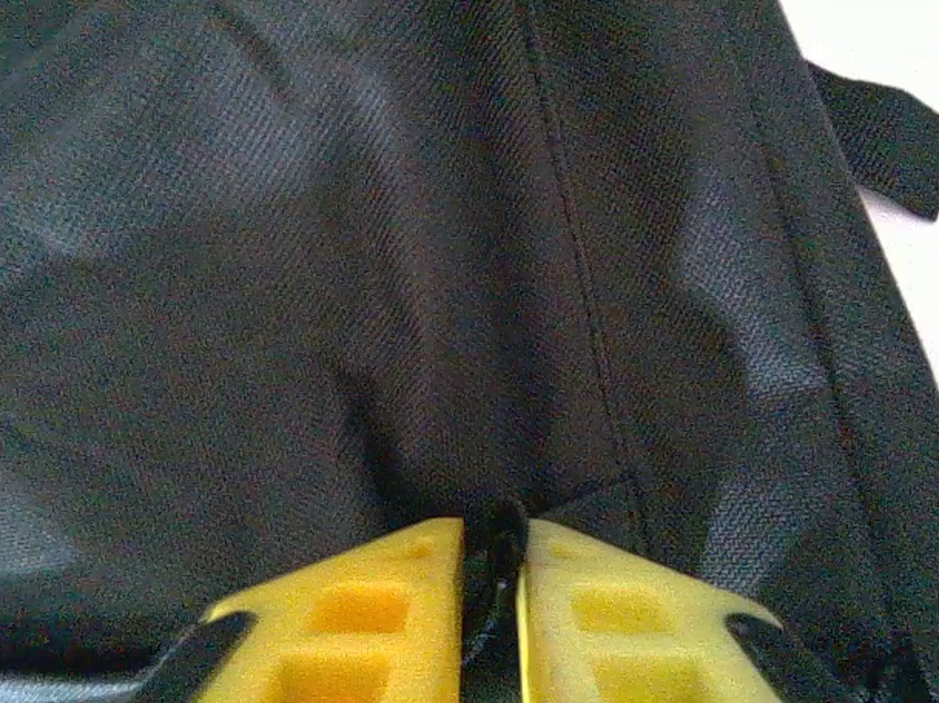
To center the black strap at pixel [907, 151] on the gripper's axis, what sideways and vertical motion is required?

110 millimeters right, then 44 millimeters up

How far forward must the end effector still travel before its fingertips come level with the black strap at pixel [907, 151]?

96 millimeters

